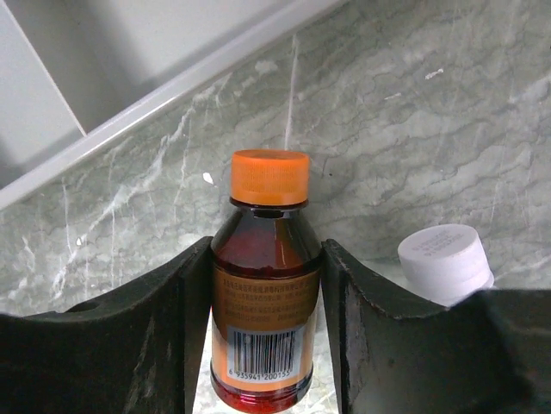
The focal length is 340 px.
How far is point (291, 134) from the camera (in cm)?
14.5
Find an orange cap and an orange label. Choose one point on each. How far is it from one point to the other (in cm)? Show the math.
Orange cap: at (269, 177), depth ≈ 11.9 cm
Orange label: at (264, 318), depth ≈ 12.1 cm
Gap across the image ≈ 5.0 cm
Depth gap = 12.1 - 11.9 = 0.2 cm
Distance = √(gap across the image² + depth gap²) = √(5.0² + 0.2²) = 5.0 cm
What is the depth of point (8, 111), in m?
0.157
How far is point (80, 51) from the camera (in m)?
0.134
